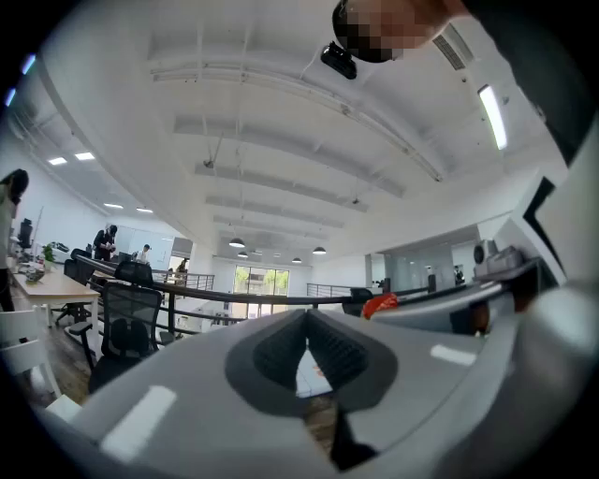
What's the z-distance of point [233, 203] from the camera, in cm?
~460.5 cm

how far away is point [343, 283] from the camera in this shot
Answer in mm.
~5557 mm

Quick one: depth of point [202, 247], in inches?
~203.7 in

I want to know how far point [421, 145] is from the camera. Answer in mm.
~1856 mm

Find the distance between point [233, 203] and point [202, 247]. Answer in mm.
~2443 mm

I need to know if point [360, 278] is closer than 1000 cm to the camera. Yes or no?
Yes

